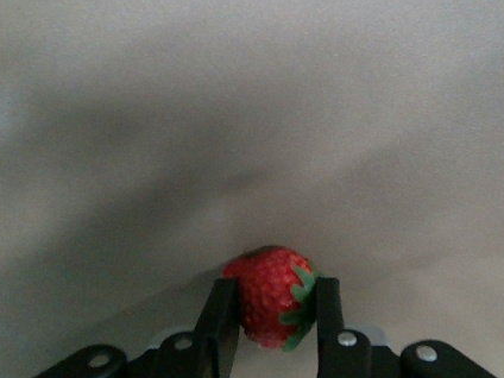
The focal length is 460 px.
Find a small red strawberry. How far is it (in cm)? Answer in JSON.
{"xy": [276, 277], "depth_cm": 14.8}
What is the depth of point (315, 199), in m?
0.16
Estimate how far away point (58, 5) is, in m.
0.14
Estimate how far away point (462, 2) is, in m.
0.14
